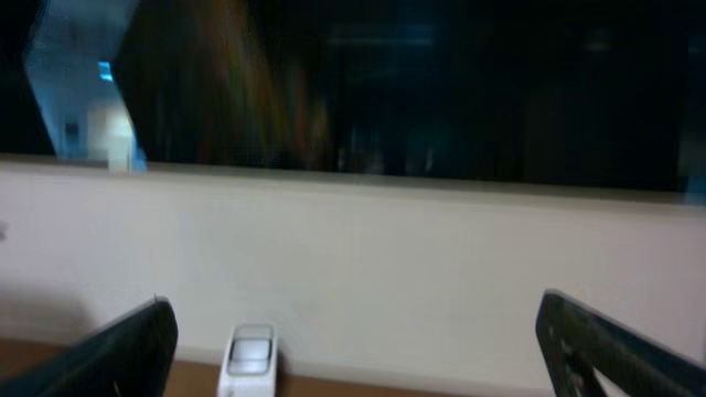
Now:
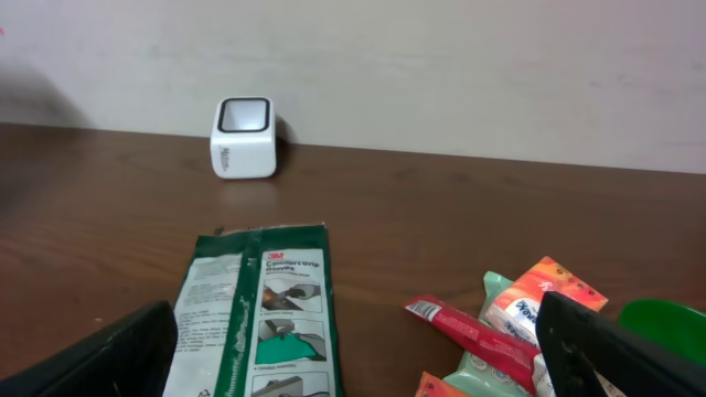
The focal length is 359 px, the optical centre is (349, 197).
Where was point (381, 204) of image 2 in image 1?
out of view
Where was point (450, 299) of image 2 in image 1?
out of view
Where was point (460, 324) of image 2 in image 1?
out of view
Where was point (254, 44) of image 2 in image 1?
[264, 289]
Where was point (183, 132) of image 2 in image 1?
[190, 355]
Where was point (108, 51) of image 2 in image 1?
[143, 286]
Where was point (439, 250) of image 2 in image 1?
out of view
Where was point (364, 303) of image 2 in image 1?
out of view
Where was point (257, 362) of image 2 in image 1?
out of view
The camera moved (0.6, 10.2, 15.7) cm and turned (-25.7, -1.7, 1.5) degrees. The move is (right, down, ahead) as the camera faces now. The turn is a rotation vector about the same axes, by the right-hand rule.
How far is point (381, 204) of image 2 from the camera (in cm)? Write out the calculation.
Same point in image 1: out of view, so can't triangulate
Estimated depth ≈ 47.5 cm
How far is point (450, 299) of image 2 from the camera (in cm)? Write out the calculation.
Same point in image 1: out of view, so can't triangulate
Estimated depth ≈ 33.2 cm
